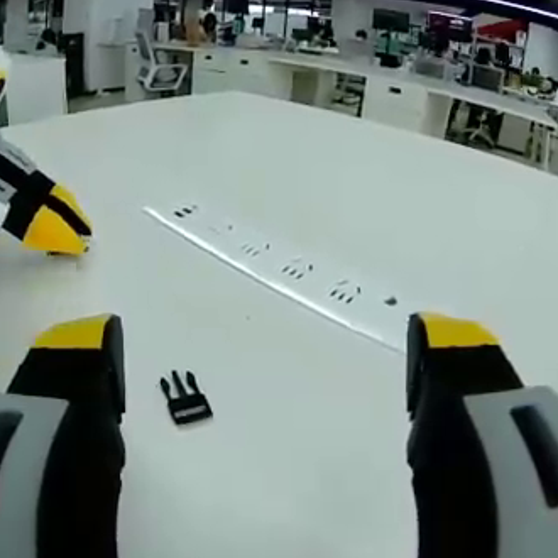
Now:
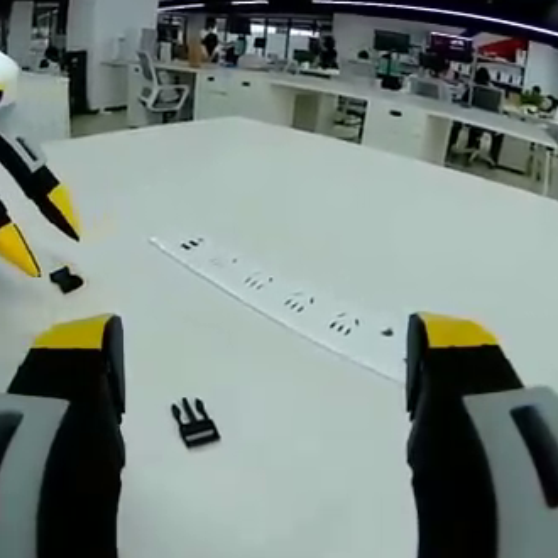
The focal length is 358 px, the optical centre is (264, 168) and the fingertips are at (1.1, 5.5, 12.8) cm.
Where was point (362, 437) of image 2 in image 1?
[363, 411]
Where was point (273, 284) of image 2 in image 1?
[270, 251]
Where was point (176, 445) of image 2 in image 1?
[166, 422]
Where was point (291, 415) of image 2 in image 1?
[289, 388]
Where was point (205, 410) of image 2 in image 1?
[196, 384]
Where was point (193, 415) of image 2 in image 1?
[183, 389]
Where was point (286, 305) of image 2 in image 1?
[284, 272]
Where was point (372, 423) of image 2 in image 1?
[374, 396]
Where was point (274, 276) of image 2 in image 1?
[271, 242]
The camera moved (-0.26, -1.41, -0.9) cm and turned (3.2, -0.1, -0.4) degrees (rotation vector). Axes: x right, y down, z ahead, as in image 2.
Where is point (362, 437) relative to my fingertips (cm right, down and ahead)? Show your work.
Same point in image 1: (363, 411)
Lens distortion: too large to triangulate
Depth ~ 16.0 cm
Right of the camera ~ 5.8 cm
Down from the camera ~ 15.8 cm
Offset = (right, down, depth) - fingertips = (5.8, 15.8, 16.0) - (1.1, 5.5, 12.8) = (4.7, 10.3, 3.2) cm
Between the fingers? no
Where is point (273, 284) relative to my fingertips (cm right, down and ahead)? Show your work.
Same point in image 1: (270, 251)
Lens distortion: too large to triangulate
Depth ~ 29.8 cm
Right of the camera ~ 0.8 cm
Down from the camera ~ 10.1 cm
Offset = (right, down, depth) - fingertips = (0.8, 10.1, 29.8) - (1.1, 5.5, 12.8) = (-0.3, 4.6, 17.0) cm
Between the fingers? no
